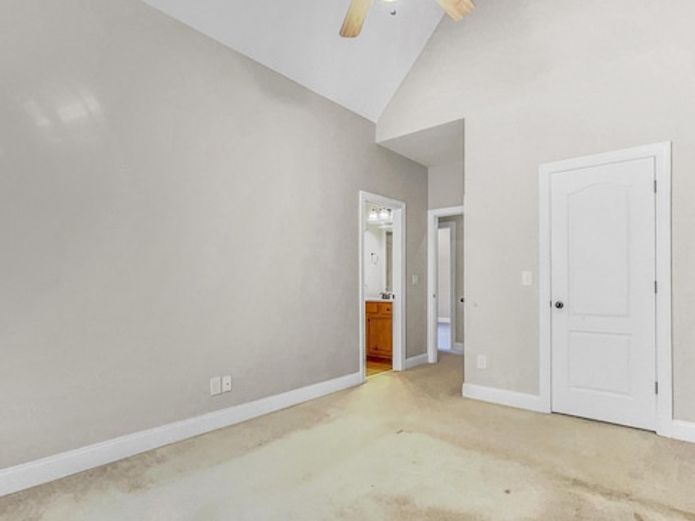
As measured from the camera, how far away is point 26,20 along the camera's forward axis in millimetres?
2345

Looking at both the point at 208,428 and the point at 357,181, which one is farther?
the point at 357,181

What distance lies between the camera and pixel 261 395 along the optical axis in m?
3.56

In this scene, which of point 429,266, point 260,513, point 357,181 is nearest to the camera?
point 260,513

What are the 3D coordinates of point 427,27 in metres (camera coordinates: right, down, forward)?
(0.82, -2.37, 4.23)

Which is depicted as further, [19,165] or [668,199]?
[668,199]

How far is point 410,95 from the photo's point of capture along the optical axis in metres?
4.49

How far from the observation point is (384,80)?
442cm

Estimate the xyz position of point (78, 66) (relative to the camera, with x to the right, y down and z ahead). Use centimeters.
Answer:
(-163, -118, 253)

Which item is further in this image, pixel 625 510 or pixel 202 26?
pixel 202 26

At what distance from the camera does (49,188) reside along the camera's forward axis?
7.98 feet

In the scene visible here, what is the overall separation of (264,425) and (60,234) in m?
1.96

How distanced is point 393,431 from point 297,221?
6.49ft

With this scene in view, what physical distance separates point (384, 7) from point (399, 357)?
12.3ft

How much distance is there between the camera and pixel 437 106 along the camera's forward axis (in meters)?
4.26

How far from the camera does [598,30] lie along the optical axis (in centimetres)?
335

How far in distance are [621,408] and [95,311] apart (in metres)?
3.84

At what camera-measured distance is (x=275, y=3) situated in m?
3.20

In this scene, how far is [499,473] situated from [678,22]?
3.39 meters

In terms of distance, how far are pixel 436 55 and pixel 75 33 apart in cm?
318

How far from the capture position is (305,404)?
3850 mm

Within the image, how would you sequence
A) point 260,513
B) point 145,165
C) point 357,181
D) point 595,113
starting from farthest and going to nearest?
1. point 357,181
2. point 595,113
3. point 145,165
4. point 260,513

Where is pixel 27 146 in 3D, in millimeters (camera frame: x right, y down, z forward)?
(-1796, -642, 2356)
